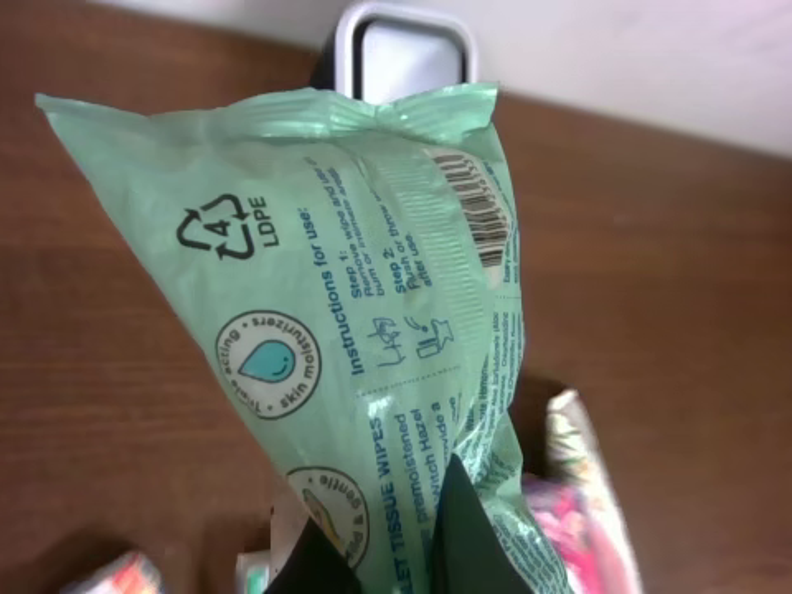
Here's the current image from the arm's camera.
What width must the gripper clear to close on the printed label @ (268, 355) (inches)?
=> Close to 0.6 in.
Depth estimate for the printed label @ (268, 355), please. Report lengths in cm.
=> 7.0 cm.
